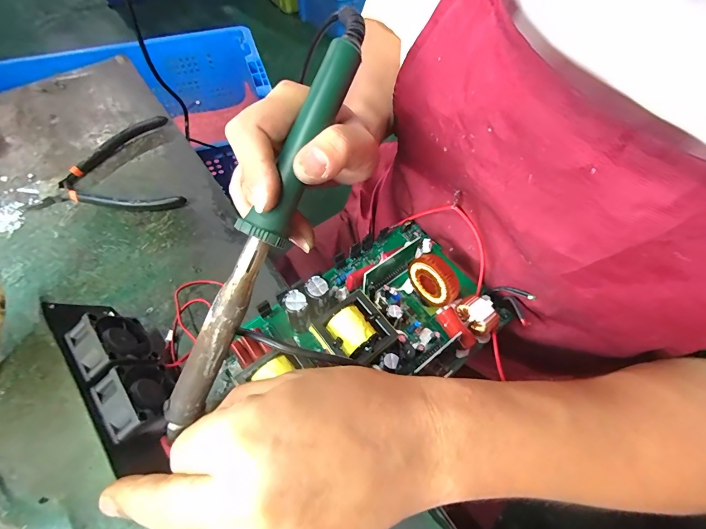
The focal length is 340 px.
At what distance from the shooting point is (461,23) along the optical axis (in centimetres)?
19.7

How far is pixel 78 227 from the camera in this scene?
1.031 ft

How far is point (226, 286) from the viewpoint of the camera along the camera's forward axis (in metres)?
0.201

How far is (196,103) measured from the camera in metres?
0.941

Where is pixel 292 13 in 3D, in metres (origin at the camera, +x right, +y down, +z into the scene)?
(-0.375, -1.568, 2.109)

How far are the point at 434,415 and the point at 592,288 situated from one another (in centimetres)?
12.4

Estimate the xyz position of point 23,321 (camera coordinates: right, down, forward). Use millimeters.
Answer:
(-264, 46, 270)

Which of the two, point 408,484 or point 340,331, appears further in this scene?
point 340,331

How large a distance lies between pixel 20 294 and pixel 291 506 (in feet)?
1.003

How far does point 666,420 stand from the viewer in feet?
0.577

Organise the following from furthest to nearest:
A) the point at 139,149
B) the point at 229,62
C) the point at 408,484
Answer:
the point at 229,62 → the point at 139,149 → the point at 408,484

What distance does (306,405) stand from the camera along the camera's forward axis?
15.0cm

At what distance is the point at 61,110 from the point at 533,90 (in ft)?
1.599

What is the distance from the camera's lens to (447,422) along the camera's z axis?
0.519 ft

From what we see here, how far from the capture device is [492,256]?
270mm

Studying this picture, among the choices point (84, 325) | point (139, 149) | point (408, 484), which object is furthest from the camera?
point (139, 149)

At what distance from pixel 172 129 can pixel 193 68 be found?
25.50 inches

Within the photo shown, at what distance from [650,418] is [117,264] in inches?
15.39

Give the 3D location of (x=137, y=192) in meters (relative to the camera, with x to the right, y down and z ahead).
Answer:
(-0.216, -0.072, 0.338)

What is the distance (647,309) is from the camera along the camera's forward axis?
0.186 m

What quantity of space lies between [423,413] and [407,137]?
0.710ft

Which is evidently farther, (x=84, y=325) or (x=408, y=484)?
(x=84, y=325)

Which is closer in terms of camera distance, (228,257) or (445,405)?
(445,405)
